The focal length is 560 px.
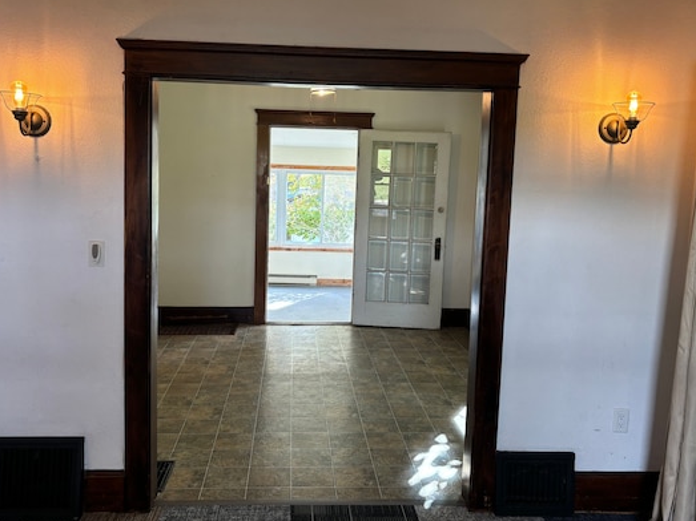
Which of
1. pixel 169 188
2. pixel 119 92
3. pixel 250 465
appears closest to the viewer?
pixel 119 92

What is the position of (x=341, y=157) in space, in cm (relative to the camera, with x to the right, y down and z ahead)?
(-12, -176, 940)

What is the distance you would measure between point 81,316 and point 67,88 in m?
1.01

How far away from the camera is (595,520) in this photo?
2.72 meters

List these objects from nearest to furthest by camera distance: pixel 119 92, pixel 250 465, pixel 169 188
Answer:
1. pixel 119 92
2. pixel 250 465
3. pixel 169 188

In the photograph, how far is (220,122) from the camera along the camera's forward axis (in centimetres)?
574

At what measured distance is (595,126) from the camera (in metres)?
2.54

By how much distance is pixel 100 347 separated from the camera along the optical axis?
2526mm

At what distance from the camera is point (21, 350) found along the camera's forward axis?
2496 mm

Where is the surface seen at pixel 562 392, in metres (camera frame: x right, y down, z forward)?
(1.02, 0.63, 2.70)

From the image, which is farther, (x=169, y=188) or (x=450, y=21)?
(x=169, y=188)

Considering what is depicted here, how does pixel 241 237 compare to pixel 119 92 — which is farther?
pixel 241 237

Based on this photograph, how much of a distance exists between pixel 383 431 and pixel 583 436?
128 centimetres

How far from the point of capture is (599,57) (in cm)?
250

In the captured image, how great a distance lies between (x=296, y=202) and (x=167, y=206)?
3.80m

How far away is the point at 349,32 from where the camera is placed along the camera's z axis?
2.44 m

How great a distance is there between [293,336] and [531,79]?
3.78m

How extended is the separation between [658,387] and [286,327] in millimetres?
3895

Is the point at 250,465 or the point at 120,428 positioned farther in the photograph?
the point at 250,465

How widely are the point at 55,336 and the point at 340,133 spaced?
6369mm

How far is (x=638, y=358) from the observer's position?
2.71 m

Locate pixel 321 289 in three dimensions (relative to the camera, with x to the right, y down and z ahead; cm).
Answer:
(-43, 46, 896)

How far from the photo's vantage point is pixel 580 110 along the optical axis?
2.53 meters
